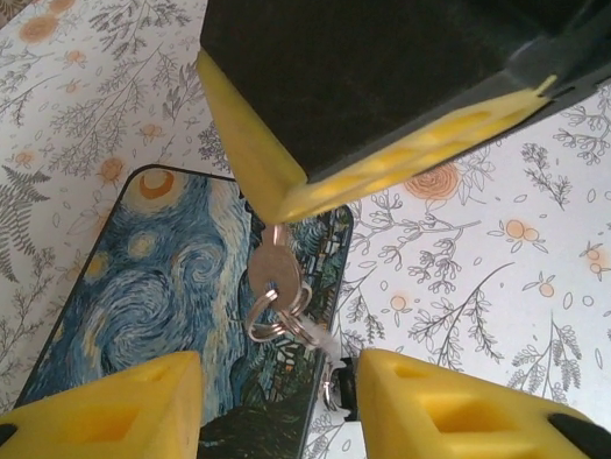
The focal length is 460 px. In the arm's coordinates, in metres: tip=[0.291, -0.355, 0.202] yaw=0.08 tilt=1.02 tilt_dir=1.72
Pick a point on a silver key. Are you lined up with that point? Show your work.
Silver key: at (274, 272)
Where the gripper would land if lowered vertically: (310, 430)
Error right in the picture ≈ -0.001 m
Error up in the picture ≈ 0.023 m
Picture right, in the arm's axes = (cos(yaw), sin(yaw)) = (cos(0.08), sin(0.08)) = (0.997, 0.080)
Picture up, in the arm's axes = (-sin(yaw), cos(yaw)) = (-0.080, 0.997)
Move = error right * picture right + error up * picture up = -0.001 * (0.997, 0.080) + 0.023 * (-0.080, 0.997) = (-0.003, 0.023) m
Goal = tip + move = (0.291, -0.355) + (-0.003, 0.023) = (0.288, -0.332) m
Distance to move = sqrt((-0.003)^2 + 0.023^2) = 0.023 m
Lined up (within 0.02 m)? 0.023 >= 0.02, so no
